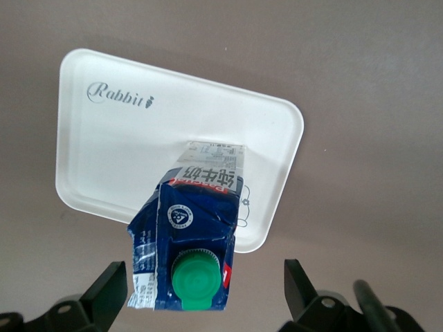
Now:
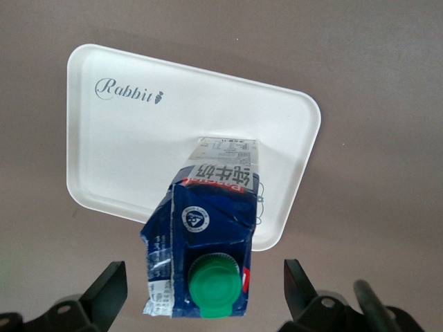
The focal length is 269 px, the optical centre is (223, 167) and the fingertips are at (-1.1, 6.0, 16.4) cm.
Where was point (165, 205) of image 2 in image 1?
[151, 202]
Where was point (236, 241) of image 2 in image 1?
[218, 238]
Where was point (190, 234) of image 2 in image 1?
[174, 230]
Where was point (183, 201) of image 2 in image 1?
[169, 200]
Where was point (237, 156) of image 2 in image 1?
[224, 160]
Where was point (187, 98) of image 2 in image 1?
[177, 103]
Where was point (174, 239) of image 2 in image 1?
[159, 234]
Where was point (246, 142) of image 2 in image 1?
[233, 147]
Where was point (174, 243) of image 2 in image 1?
[158, 238]
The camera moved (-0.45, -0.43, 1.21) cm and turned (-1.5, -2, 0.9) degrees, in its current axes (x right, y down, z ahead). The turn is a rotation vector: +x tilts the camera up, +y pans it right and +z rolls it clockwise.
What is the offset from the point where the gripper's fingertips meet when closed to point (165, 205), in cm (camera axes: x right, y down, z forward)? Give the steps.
Same point in image 1: (151, 202)
Lens distortion: small
With the camera's turn undone = (151, 202) rotated by (1.5, 2, -0.9) degrees = (162, 196)
Parallax in y = 196 − 205 = -9 px, too small to triangulate
Estimated depth ≈ 16.8 cm
Right of the camera = (x − centre x) × depth / focal length = (165 − 223) × 16.8 / 269 = -3.6 cm
Down from the camera = (y − centre y) × depth / focal length = (205 − 167) × 16.8 / 269 = 2.4 cm
Offset = (right, down, depth) − fingertips = (-3.6, 2.4, 16.8) − (-1.1, 6.0, 16.4) = (-2.5, -3.6, 0.4) cm
Would closing now pinch that exact spot? no
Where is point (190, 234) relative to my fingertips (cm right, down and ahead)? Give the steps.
Same point in image 1: (174, 230)
Lens distortion: small
With the camera's turn undone = (174, 230) rotated by (1.5, 2, -0.9) degrees = (185, 223)
Parallax in y = 223 − 234 = -11 px
Pixels from centre = 223 − 167 = 56 px
Depth = (focal length × move down − pixels from centre × move ahead) / parallax = (269 × (-0.43) − 56 × 1.21) / (-11) = (-115.67 − 67.76) / (-11) = -183.43 / (-11) = 16.7 cm
Right of the camera = (x − centre x) × depth / focal length = (190 − 223) × 16.7 / 269 = -2.0 cm
Down from the camera = (y − centre y) × depth / focal length = (234 − 167) × 16.7 / 269 = 4.2 cm
Offset = (right, down, depth) − fingertips = (-2.0, 4.2, 16.7) − (-1.1, 6.0, 16.4) = (-0.9, -1.8, 0.3) cm
Would closing now pinch that exact spot? maybe
